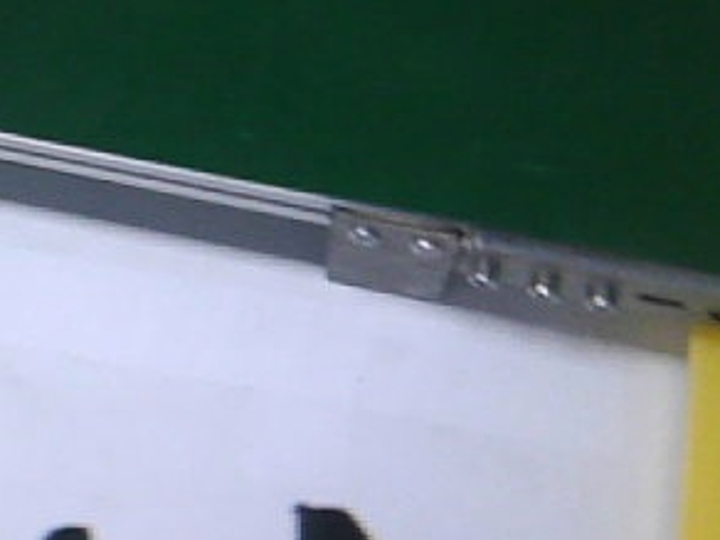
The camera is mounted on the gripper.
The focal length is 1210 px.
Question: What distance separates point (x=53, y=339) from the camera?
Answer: Maybe 36.2 centimeters.

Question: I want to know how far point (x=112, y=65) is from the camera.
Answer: Depth: 30.9 centimeters.

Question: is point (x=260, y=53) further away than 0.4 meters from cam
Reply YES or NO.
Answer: NO

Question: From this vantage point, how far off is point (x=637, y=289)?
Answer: About 31.1 centimeters.

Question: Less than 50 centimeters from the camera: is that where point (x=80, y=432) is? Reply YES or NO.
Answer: YES

